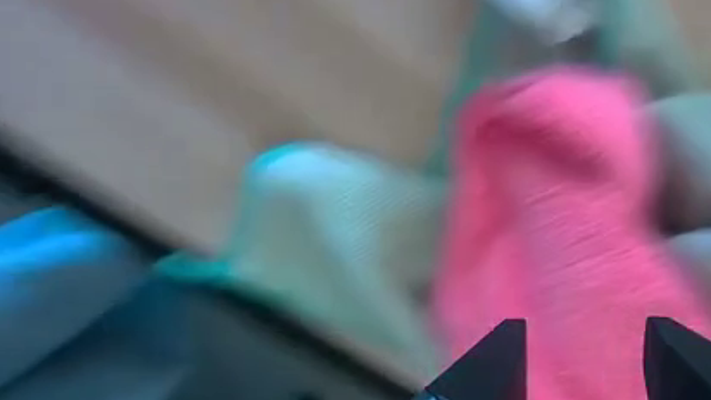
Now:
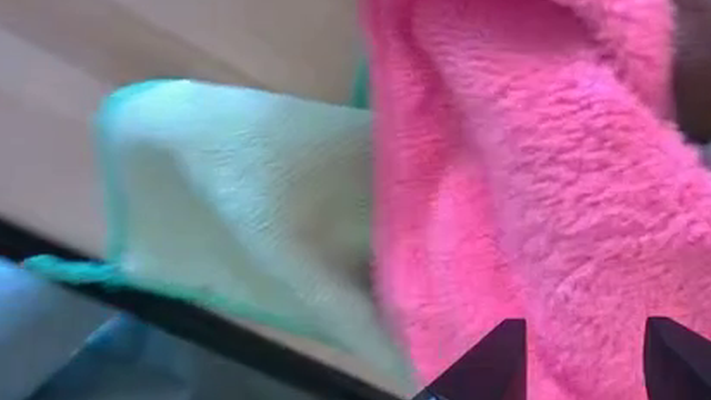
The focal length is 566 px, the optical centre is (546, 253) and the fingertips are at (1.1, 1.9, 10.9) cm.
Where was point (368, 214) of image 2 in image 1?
[434, 256]
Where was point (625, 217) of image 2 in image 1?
[615, 279]
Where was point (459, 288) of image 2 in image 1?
[496, 313]
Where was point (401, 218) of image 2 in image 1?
[460, 261]
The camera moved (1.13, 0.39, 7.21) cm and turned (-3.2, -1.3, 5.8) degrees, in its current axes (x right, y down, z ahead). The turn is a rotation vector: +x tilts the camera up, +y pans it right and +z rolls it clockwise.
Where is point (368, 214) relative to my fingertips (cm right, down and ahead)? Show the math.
Same point in image 1: (434, 256)
Lens distortion: small
Corrected for the turn = (434, 256) rotated by (3.2, 1.3, -5.8) degrees = (446, 235)
Disparity in x = 446 - 368 = 78 px
Pixels from centre = 446 - 546 = -100 px
Depth = (focal length · move right - pixels from centre · move ahead) / disparity = (566 · 1.13 - (-100) · 7.21) / 78 = (639.58 - (-721)) / 78 = 1360.58 / 78 = 17.4 cm
Right of the camera = (x - centre x) · depth / focal length = (368 - 546) · 17.4 / 566 = -5.5 cm
Down from the camera = (y - centre y) · depth / focal length = (214 - 253) · 17.4 / 566 = -1.2 cm
Offset = (right, down, depth) - fingertips = (-5.5, -1.2, 17.4) - (1.1, 1.9, 10.9) = (-6.6, -3.1, 6.5) cm
If I closed now, would that point be between the fingertips? no
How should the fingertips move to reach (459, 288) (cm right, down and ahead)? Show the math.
Same point in image 1: (496, 313)
Lens distortion: small
Corrected for the turn = (496, 313) rotated by (3.2, 1.3, -5.8) degrees = (514, 285)
Disparity in x = 514 - 459 = 55 px
Pixels from centre = 514 - 546 = -32 px
Depth = (focal length · move right - pixels from centre · move ahead) / disparity = (566 · 1.13 - (-32) · 7.21) / 55 = (639.58 - (-230.72)) / 55 = 870.3 / 55 = 15.8 cm
Right of the camera = (x - centre x) · depth / focal length = (459 - 546) · 15.8 / 566 = -2.4 cm
Down from the camera = (y - centre y) · depth / focal length = (288 - 253) · 15.8 / 566 = 1.0 cm
Offset = (right, down, depth) - fingertips = (-2.4, 1.0, 15.8) - (1.1, 1.9, 10.9) = (-3.5, -0.9, 4.9) cm
If I closed now, would that point be between the fingertips? no
